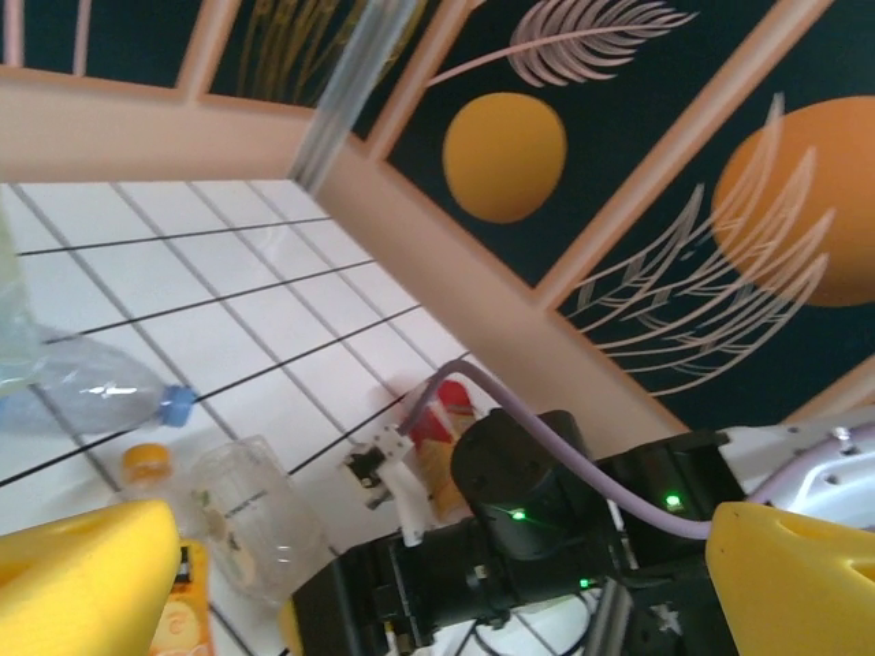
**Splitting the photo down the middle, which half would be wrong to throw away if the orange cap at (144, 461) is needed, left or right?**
Left.

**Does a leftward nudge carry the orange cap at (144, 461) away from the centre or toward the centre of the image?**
Away from the centre.

